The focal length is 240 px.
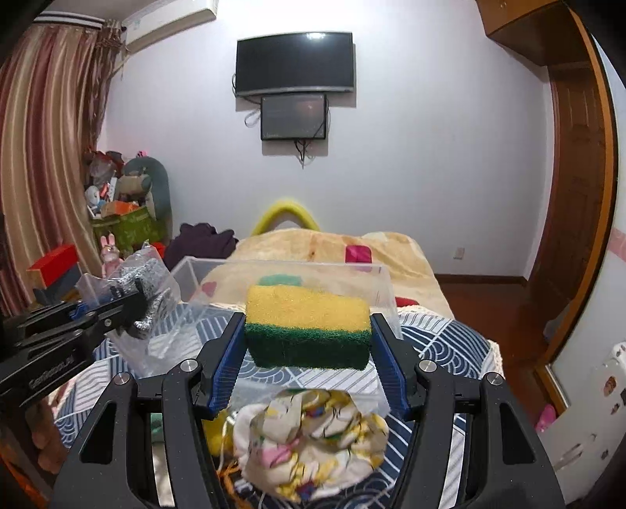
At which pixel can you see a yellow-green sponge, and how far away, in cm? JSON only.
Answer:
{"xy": [307, 327], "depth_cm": 10.6}

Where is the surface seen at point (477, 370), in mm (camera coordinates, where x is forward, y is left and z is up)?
(194, -186, -119)

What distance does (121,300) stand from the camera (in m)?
0.129

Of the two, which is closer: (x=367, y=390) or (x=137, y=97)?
(x=367, y=390)

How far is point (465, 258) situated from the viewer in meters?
1.584

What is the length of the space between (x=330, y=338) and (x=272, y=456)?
80 millimetres

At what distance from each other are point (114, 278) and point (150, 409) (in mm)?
136

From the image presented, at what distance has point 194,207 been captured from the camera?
161.8 cm

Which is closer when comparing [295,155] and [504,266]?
[295,155]

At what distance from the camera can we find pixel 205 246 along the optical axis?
82.5cm

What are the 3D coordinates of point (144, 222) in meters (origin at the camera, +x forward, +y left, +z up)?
(1.390, 1.112, 0.258)

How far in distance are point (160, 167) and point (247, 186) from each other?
2.254ft

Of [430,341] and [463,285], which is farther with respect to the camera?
[463,285]

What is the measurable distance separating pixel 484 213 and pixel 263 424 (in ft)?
6.285

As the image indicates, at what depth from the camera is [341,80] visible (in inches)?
44.23

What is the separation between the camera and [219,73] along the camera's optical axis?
118.0 cm

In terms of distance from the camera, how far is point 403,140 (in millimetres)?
1290

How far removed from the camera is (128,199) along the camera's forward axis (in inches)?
55.62
